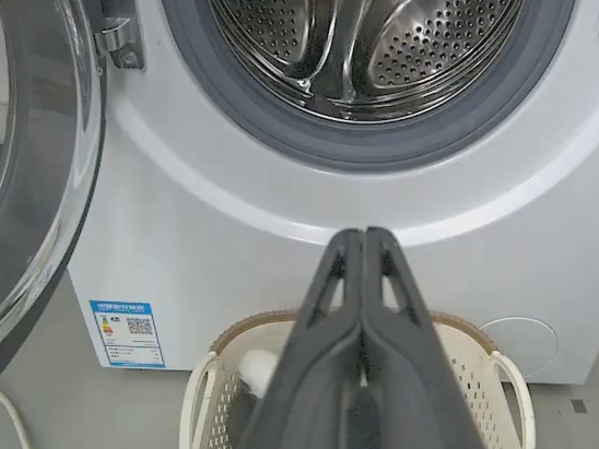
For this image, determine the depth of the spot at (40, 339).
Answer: ~30.7in
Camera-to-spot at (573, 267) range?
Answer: ~20.7in
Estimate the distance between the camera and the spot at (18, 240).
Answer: ~13.4in
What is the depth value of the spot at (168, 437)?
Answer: ~25.3in
